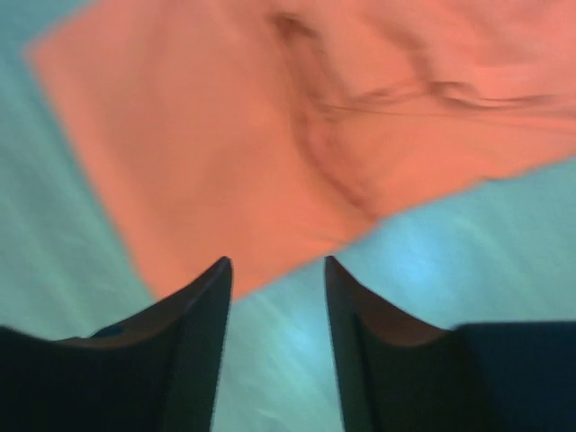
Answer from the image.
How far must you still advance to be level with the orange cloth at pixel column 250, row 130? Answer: 13.5cm more.
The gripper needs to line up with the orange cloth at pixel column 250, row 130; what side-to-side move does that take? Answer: 2.3cm to the left, more or less.
